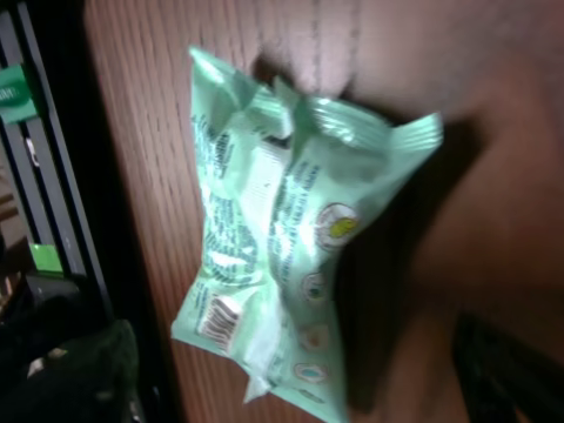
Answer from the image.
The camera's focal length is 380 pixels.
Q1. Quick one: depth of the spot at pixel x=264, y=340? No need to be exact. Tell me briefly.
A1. Estimated at 5 inches.

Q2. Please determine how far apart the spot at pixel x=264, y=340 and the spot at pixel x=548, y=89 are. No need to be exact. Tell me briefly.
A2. roughly 4 inches

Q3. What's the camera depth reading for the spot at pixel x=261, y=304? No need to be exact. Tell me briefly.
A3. I'd say 5 inches.

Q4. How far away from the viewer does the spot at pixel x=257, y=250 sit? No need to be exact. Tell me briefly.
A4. It's 5 inches away.

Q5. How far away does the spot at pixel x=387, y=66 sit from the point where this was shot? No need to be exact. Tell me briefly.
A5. Somewhere near 5 inches.

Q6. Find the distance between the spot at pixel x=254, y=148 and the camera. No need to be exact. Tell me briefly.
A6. Maybe 4 inches.

